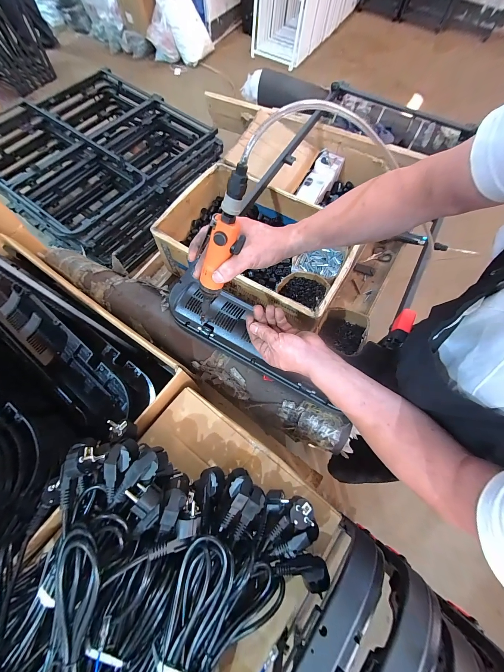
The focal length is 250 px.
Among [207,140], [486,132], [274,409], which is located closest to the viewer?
[486,132]

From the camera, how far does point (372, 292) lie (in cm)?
88.2

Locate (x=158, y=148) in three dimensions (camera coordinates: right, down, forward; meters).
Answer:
(-0.624, -1.244, 1.691)

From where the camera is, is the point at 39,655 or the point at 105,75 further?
the point at 105,75

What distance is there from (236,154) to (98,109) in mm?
1616

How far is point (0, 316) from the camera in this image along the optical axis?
539 mm

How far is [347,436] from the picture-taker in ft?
1.679

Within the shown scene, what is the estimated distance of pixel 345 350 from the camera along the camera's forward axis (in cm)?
74.7

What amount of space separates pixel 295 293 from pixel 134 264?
1086mm

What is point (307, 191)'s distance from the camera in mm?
907

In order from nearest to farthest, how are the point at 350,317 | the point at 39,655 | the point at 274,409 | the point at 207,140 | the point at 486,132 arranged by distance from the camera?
1. the point at 486,132
2. the point at 39,655
3. the point at 274,409
4. the point at 350,317
5. the point at 207,140

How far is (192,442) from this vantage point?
442 mm

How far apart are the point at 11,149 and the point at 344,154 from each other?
6.316ft

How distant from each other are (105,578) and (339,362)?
1.309 feet

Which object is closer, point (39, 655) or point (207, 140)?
point (39, 655)

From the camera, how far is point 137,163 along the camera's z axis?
5.524 ft

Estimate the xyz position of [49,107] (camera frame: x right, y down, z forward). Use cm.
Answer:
(-126.6, -143.0, 159.3)

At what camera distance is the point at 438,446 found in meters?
0.335

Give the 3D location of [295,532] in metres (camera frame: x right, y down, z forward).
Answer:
(0.059, 0.268, 0.347)

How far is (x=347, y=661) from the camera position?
0.850 feet

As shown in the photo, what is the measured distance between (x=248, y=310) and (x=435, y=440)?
0.377 m

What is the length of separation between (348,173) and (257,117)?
36.9 centimetres
